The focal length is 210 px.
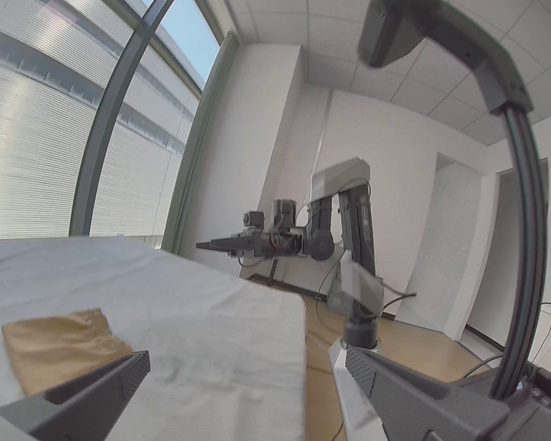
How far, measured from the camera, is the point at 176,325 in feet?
1.73

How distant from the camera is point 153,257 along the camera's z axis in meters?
1.11

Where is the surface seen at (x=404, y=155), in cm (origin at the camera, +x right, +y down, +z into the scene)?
(179.9, -93.0, 271.4)

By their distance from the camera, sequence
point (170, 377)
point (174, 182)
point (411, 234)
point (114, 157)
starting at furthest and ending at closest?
point (411, 234)
point (174, 182)
point (114, 157)
point (170, 377)

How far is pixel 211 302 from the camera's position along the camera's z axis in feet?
2.55

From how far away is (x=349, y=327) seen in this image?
1.475ft

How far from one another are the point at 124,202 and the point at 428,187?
3601mm

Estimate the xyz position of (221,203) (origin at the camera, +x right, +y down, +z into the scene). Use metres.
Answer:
(-0.550, -0.186, 2.135)

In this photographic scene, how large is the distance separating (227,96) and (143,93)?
3.365 feet

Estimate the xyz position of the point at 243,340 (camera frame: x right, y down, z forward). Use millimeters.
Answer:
(-91, 369, 575)

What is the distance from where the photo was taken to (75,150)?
0.99 meters

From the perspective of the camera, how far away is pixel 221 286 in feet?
3.26

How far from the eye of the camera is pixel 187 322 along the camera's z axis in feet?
1.86

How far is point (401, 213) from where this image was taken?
2.67 metres

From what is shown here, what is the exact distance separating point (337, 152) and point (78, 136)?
110.96 inches

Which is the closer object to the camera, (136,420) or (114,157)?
(136,420)

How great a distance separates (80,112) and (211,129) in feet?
4.44

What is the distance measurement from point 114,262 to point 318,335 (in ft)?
5.62

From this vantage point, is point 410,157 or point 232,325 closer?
point 232,325

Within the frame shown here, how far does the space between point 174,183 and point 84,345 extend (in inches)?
77.32

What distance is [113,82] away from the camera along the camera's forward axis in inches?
42.78

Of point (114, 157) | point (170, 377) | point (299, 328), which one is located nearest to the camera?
point (170, 377)

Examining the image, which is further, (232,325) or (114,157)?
(114,157)
